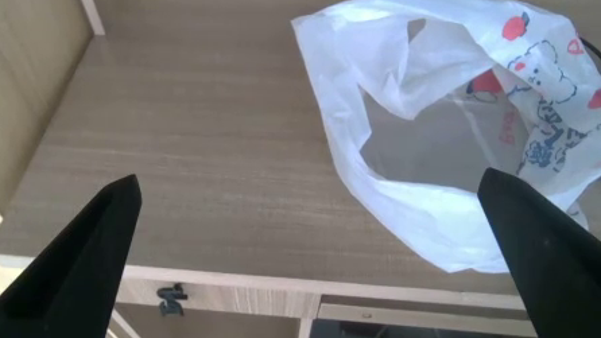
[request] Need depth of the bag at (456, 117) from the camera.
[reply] 520 mm.
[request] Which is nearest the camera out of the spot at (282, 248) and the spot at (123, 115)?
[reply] The spot at (282, 248).
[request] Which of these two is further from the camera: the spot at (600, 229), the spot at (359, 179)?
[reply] The spot at (600, 229).
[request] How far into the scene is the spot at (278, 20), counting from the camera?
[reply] 625 mm.
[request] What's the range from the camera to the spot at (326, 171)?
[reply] 468 mm.
